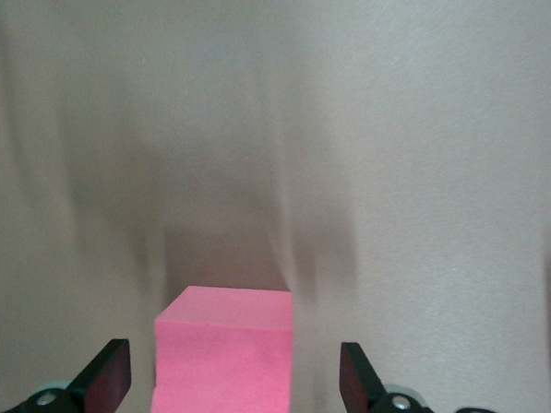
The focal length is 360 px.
Question: Do you know how far the fingertips are from the pink block located at x=223, y=338? In centimeters, please. Digits only.
Answer: 2.9

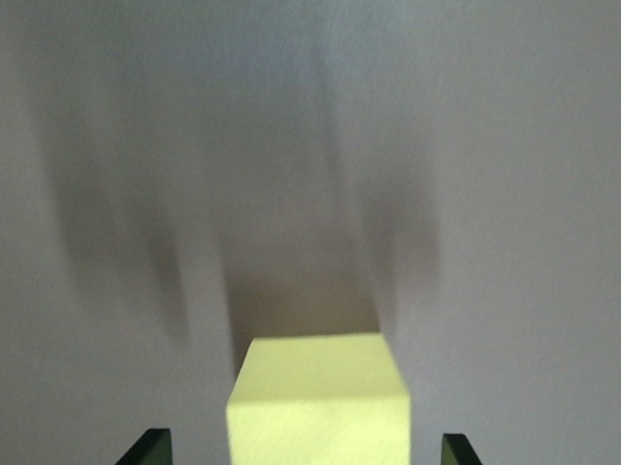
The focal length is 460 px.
Question: Do you know how far the fingertips are from the yellow block located at x=321, y=407? In centimeters, please. Digits only.
Answer: 2.9

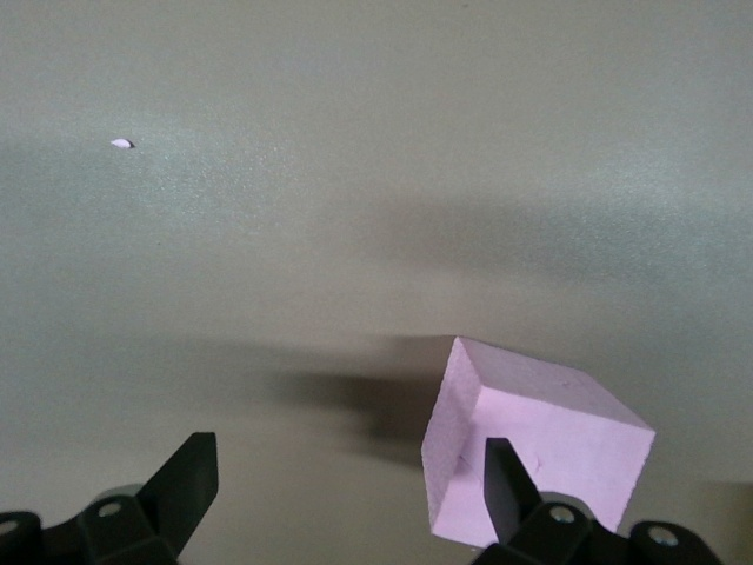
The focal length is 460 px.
Question: Do you know how far the fingertips are from the pink block located at x=581, y=446? In centimeters, please. Digits only.
Answer: 8.1

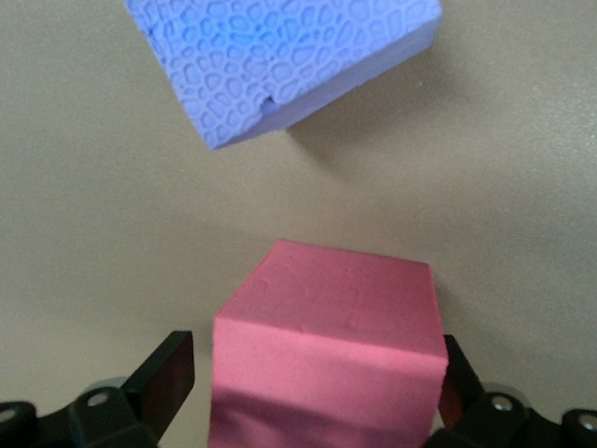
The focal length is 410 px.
Question: Do you know how far the fingertips are from the pinkish-red block located at x=329, y=356? In centimeters, please. Digits only.
Answer: 6.8

